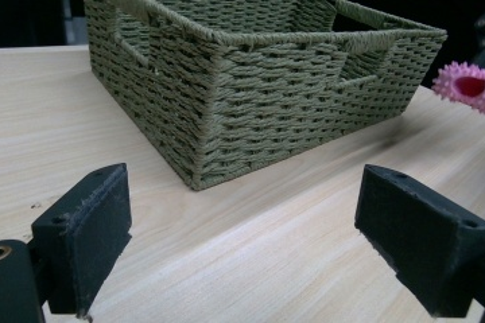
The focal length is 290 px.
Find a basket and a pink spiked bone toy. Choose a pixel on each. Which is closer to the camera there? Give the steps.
Basket: pixel (240, 84), depth ≈ 20.1 cm
Pink spiked bone toy: pixel (466, 84), depth ≈ 23.7 cm
Compare the depths: 20.1 < 23.7
Answer: basket
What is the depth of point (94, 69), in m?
0.362
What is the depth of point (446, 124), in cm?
43.2
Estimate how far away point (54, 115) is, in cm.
29.1
